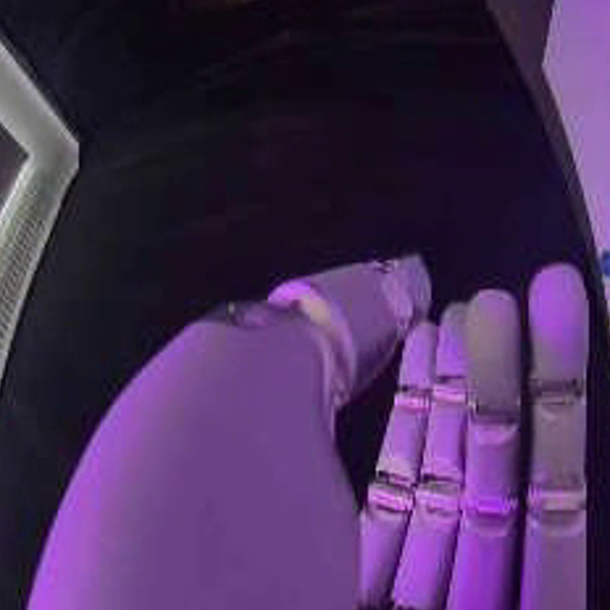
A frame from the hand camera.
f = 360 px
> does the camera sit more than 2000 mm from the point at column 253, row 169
No.
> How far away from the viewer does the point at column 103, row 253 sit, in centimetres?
113.1 cm.
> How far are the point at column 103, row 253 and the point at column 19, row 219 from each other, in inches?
24.2 in.
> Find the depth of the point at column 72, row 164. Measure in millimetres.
1597 mm.
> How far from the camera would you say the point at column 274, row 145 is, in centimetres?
102.9 cm.
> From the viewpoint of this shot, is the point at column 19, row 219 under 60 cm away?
No.
